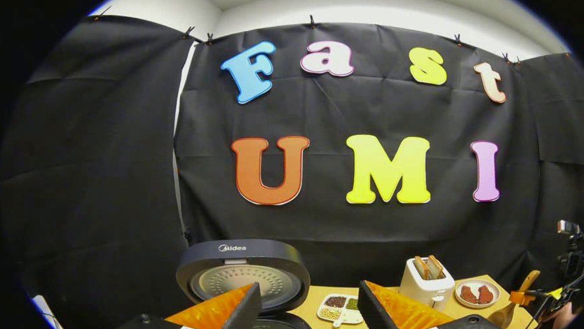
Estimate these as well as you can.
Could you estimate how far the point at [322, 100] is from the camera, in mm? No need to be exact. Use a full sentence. Seen from the camera, the point at [322, 100] lies at a depth of 820 mm.
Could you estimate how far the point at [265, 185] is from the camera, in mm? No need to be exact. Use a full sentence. Seen from the camera, the point at [265, 185] lies at a depth of 826 mm.
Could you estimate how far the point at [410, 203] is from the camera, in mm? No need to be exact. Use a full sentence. Seen from the camera, the point at [410, 203] lies at a depth of 721 mm.
